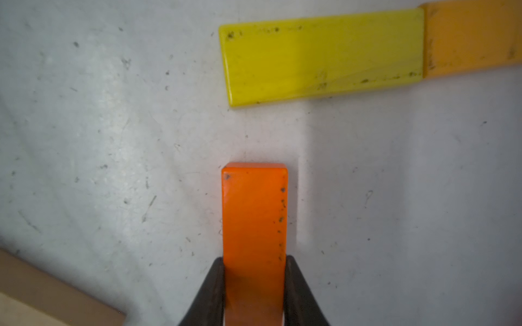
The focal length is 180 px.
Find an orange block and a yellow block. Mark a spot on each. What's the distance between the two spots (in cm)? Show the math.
Orange block: at (254, 184), depth ≈ 7.7 cm
Yellow block: at (289, 59), depth ≈ 7.4 cm
Gap across the image ≈ 4.9 cm
Depth gap = 7.7 − 7.4 = 0.3 cm
Straight-line distance = √(gap across the image² + depth gap²) = √(4.9² + 0.3²) = 4.9 cm
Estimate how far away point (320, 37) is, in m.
0.074
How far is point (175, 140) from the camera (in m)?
0.085
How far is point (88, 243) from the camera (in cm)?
8.7
